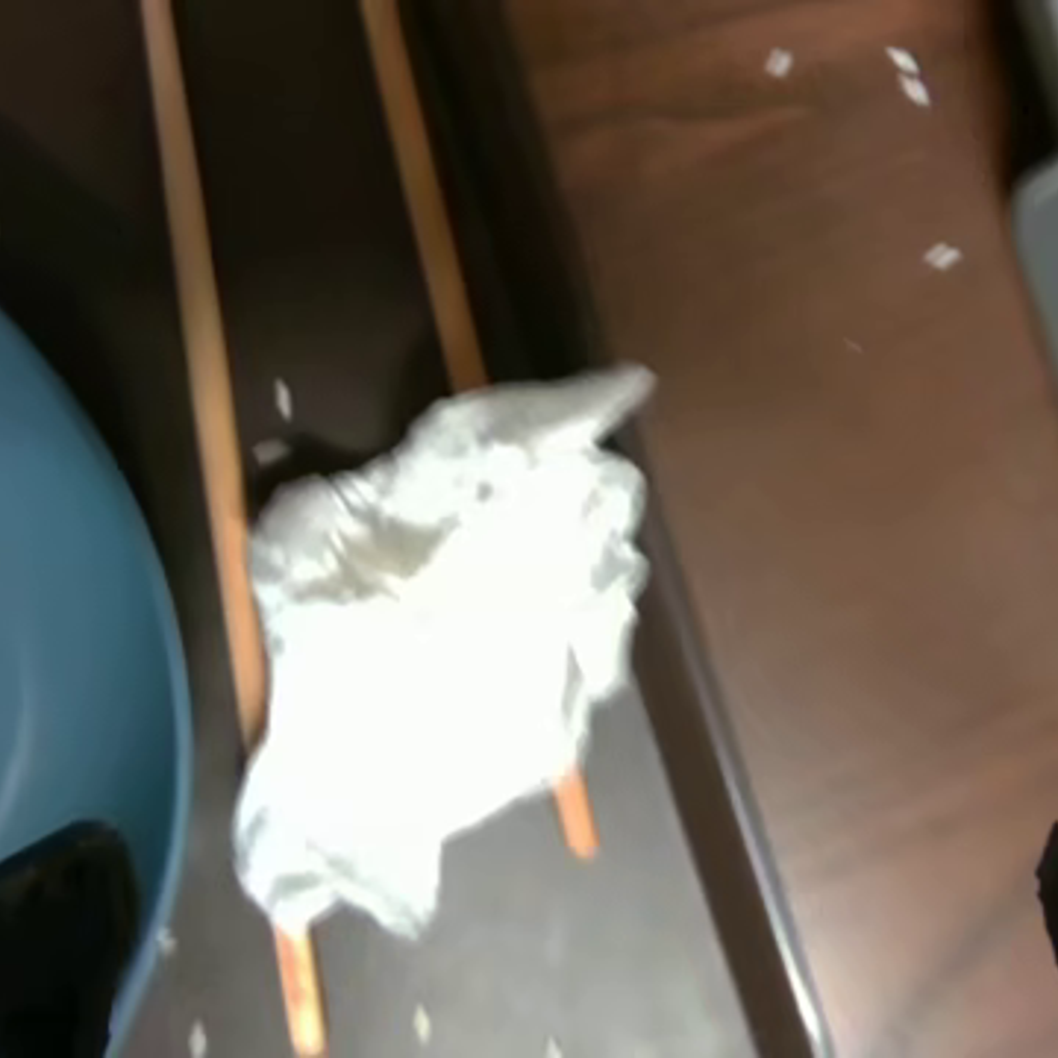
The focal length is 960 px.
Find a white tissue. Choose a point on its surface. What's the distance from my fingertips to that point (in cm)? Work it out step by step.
Where the fingertips would meet: at (584, 868), depth ≈ 9.5 cm
White tissue: at (448, 568), depth ≈ 18.2 cm
Forward = object depth - fingertip depth = 18.2 - 9.5 = 8.7 cm
Right of the fingertips ≈ -2.7 cm
Down from the fingertips ≈ -2.7 cm
Straight-line distance = √(forward² + right² + down²) = √(8.7² + (-2.7)² + (-2.7)²) = 9.5 cm
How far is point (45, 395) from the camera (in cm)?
14.8
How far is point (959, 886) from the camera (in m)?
0.236
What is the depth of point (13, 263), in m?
0.187
